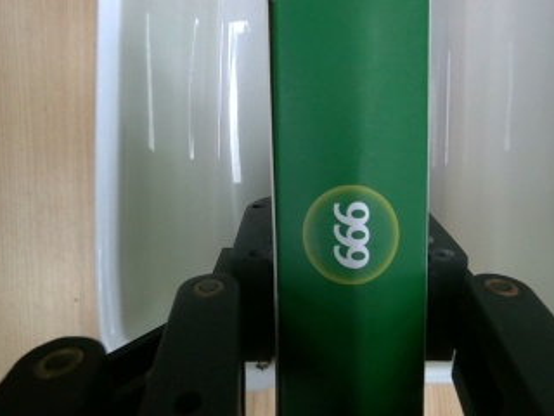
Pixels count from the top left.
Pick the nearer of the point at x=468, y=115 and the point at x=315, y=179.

The point at x=315, y=179.

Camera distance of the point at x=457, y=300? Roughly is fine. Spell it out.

Seventy-six millimetres.

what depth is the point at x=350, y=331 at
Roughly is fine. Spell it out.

Sixty-seven millimetres.

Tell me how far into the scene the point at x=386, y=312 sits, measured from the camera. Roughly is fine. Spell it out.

Sixty-seven millimetres.

